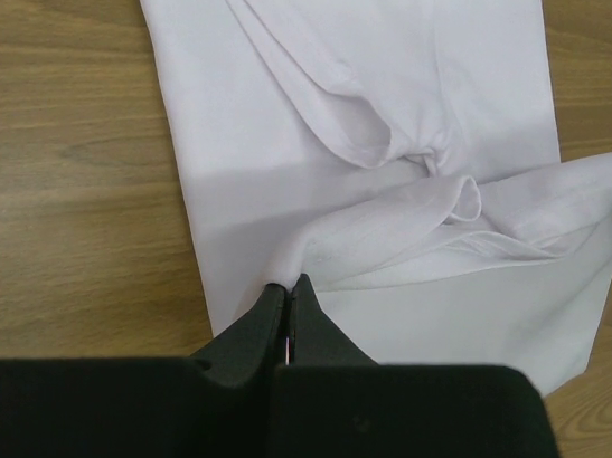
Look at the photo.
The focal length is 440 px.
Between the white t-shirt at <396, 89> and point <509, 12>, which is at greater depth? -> point <509, 12>
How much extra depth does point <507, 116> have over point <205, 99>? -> about 65 millimetres
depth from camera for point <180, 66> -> about 195 millimetres
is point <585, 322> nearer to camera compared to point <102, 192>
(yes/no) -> no
